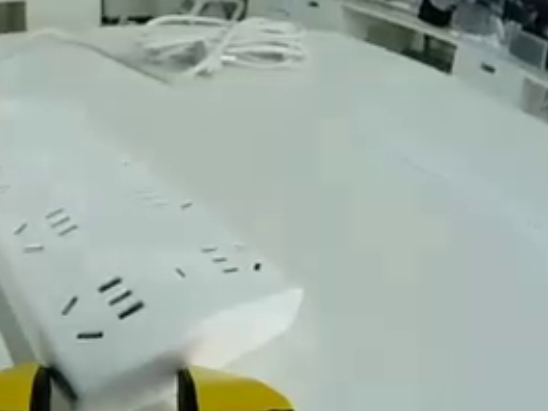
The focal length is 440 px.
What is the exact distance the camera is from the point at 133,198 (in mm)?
185

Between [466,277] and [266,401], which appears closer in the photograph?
[266,401]

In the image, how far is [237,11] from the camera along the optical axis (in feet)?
9.541

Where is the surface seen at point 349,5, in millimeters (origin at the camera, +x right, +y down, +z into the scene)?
(539, -1176, 2485)

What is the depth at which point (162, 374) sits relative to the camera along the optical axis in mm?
129

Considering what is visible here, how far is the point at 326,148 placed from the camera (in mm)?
346

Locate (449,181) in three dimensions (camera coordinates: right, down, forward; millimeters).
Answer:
(150, -17, 350)

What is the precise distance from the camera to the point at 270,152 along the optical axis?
317 mm

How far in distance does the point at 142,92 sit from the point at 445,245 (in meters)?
0.283

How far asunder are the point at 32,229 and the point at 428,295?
19.1 centimetres

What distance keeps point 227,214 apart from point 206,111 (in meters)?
0.160

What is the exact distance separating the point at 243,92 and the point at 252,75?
0.073m

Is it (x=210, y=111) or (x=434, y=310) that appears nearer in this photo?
(x=434, y=310)

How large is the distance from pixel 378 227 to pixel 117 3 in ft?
14.833

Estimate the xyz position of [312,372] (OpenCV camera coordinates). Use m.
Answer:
(0.018, 0.062, 0.159)

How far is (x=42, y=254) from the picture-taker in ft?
0.479

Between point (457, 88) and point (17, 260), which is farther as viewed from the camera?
point (457, 88)

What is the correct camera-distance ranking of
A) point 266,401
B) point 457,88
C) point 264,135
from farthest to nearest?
point 457,88, point 264,135, point 266,401

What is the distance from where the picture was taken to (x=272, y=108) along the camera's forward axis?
15.84 inches

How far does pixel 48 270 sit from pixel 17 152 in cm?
9.1

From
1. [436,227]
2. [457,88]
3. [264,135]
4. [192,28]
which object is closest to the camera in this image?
[436,227]

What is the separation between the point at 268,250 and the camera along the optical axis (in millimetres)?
216

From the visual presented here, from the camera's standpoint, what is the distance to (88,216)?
0.554ft
